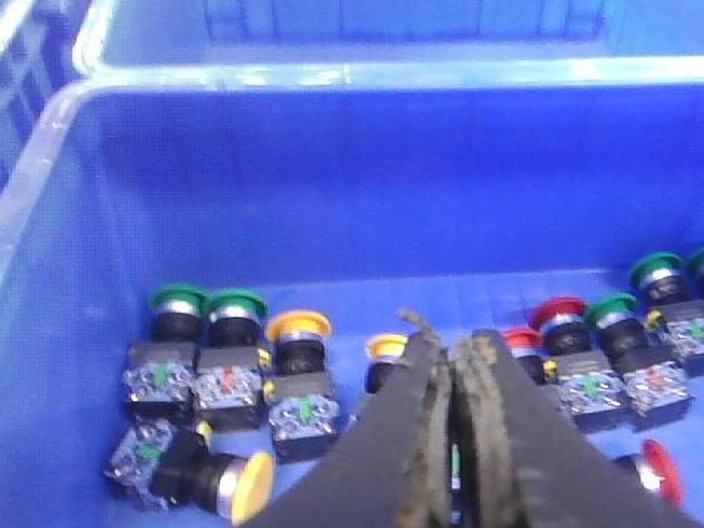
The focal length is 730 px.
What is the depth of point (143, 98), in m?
0.374
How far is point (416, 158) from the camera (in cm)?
42.4
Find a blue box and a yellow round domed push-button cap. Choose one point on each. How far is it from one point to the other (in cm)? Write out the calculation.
Blue box: pixel (464, 207), depth ≈ 45.6 cm
Yellow round domed push-button cap: pixel (298, 320), depth ≈ 42.9 cm
Offset across the image ≈ 11.9 cm
Depth offset = 45.6 - 42.9 = 2.7 cm
Total distance = sqrt(offset across the image^2 + depth offset^2) = sqrt(11.9^2 + 2.7^2) = 12.2 cm
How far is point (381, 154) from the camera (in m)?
0.418
